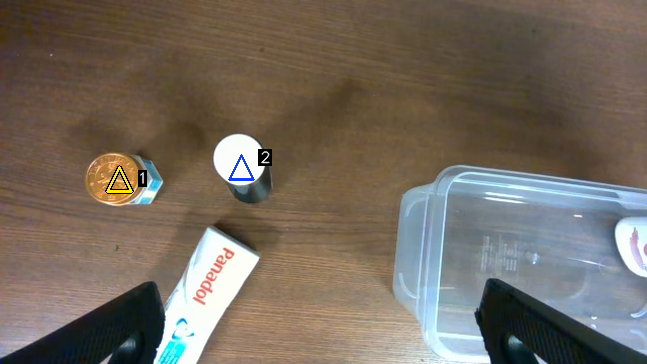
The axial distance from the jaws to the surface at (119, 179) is 0.15 meters.
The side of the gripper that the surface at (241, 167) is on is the left.
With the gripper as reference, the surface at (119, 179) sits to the left.
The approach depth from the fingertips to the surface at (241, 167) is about 0.11 meters.
